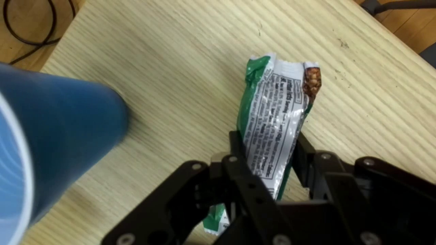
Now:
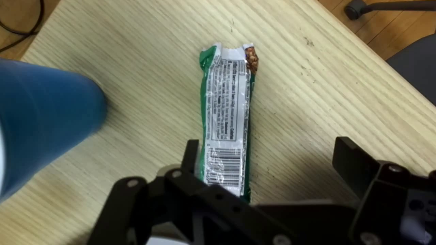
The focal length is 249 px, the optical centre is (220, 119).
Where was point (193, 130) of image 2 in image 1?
[220, 141]
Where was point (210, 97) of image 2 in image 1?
moved
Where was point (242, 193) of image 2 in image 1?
hidden
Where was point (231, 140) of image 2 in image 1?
moved
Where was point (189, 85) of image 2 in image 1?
[215, 93]
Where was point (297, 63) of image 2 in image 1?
[331, 66]
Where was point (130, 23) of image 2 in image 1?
[153, 30]
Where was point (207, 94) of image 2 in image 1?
moved
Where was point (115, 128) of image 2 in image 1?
[138, 139]
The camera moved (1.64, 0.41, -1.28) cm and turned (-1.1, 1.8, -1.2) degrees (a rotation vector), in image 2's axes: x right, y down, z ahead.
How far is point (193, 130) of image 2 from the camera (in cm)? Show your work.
Same point in image 1: (220, 141)
Lens distortion: small
Corrected for the turn = (220, 141) rotated by (1.1, -1.8, 1.2) degrees = (212, 136)
Disparity in x = 212 − 193 = 19 px
Pixels from centre = 212 − 220 = -8 px
Depth = (focal length × move right − pixels from centre × move ahead) / disparity = (249 × 1.64 − (-8) × (-1.28)) / 19 = (408.36 − 10.24) / 19 = 398.12 / 19 = 21.0 cm
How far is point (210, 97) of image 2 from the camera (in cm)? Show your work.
Same point in image 1: it moved, so can't triangulate
Depth ≈ 18.7 cm
